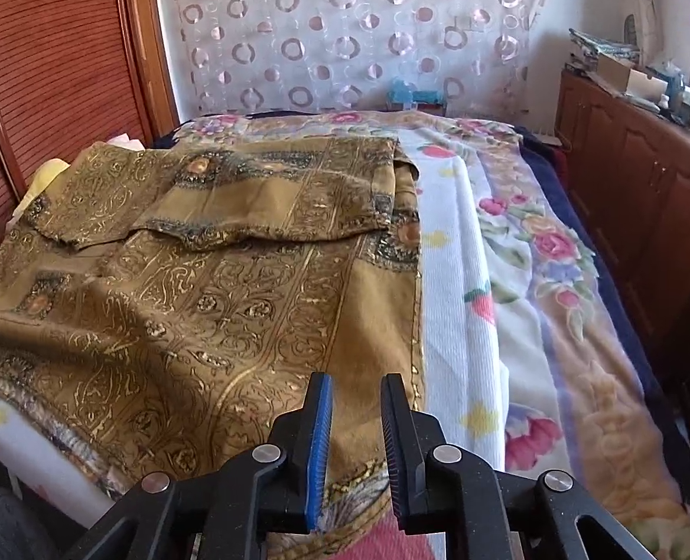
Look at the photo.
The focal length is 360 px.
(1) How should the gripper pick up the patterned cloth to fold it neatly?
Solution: Pinch an edge or corner gently
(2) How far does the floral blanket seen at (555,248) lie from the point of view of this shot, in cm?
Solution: Somewhere near 69.4 centimetres.
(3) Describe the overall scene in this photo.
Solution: A two-fingered black gripper reaches over a bed covered with floral bedding, where a partly folded ornate cloth is spread out. Wooden furniture stands on both sides of the room. A pale curtain with a circle pattern hangs at the far end.
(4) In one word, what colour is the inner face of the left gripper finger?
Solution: Blue
